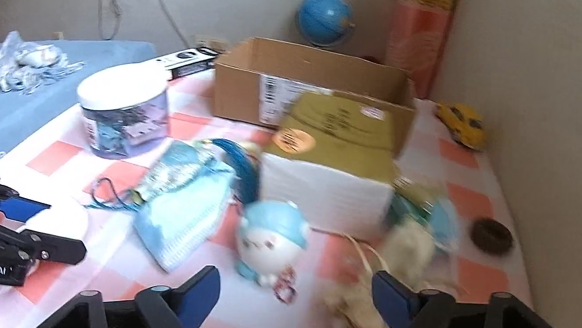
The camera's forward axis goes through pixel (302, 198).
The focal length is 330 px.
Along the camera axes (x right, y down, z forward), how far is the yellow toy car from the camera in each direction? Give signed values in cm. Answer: 23.5, -10.6, 41.5
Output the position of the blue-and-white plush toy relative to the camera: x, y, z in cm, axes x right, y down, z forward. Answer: -1.5, 2.1, 19.7
